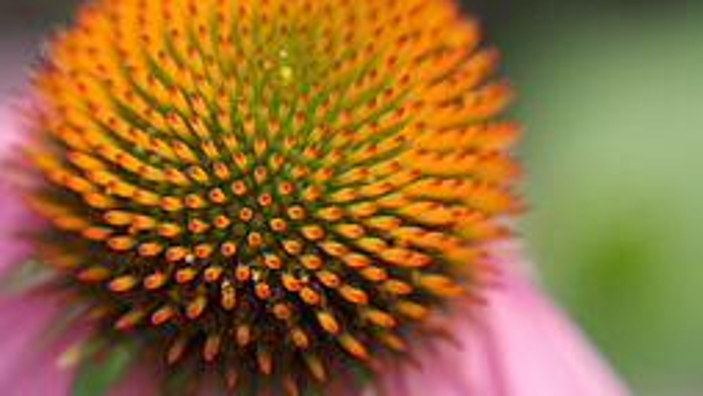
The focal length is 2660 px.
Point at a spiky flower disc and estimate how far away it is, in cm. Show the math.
Location: (269, 156)
Opposite edges: (26, 162), (507, 156)
Size in pixels = √((507 − 26)² + (162 − 156)²) = 481 px
Real size ≈ 3.2 cm
Depth = focal length × real size ÷ size in pixels = 2660 × 3.2 ÷ 481 = 17.7 cm
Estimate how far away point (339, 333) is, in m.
0.18
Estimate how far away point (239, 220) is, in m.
0.17
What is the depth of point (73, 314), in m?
0.18
